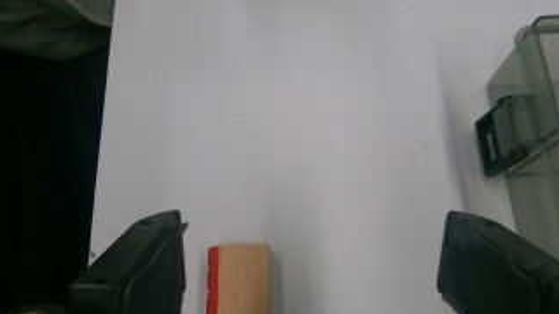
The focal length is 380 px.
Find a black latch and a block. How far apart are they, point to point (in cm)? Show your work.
Black latch: pixel (502, 133), depth: about 15.3 cm
Block: pixel (240, 288), depth: about 14.8 cm
Difference in the image plane: about 12.2 cm
Depth difference = 15.3 - 14.8 = 0.5 cm
Total distance = sqrt(difference in the image plane^2 + depth difference^2) = sqrt(12.2^2 + 0.5^2) = 12.2 cm
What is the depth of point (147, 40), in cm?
19.9
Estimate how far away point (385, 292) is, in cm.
16.1
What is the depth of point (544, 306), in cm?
6.4
